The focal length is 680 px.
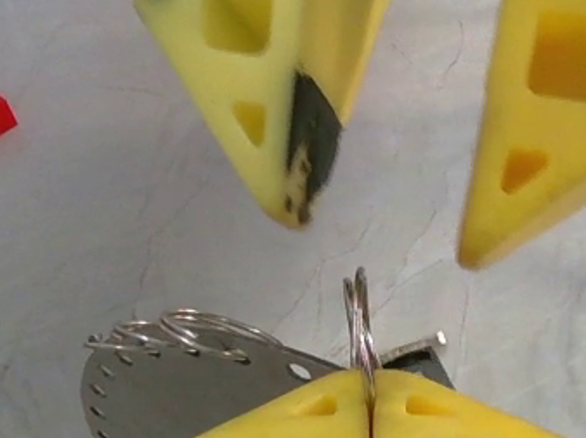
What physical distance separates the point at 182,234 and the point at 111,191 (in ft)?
0.172

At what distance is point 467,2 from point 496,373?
282 mm

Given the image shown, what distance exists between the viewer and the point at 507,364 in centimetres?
28.2

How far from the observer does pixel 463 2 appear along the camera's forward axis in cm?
45.9

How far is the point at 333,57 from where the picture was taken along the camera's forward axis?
0.101 meters

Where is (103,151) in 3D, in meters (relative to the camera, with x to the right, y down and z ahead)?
(-0.105, -0.038, 0.391)

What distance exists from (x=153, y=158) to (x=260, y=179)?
0.990 feet

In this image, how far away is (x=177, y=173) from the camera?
1.226 feet

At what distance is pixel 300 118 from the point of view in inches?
3.60

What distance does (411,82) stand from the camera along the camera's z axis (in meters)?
0.406

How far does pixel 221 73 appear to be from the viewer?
0.091 m

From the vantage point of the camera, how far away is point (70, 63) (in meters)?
0.450

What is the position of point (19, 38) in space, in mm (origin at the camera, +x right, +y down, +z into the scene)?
(-185, -123, 473)

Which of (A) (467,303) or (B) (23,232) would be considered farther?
(B) (23,232)

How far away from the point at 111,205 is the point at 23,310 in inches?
2.67

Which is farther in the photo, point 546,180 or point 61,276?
point 61,276

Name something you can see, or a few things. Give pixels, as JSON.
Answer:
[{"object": "plate", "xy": [160, 402]}]

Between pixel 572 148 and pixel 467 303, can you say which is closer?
pixel 572 148
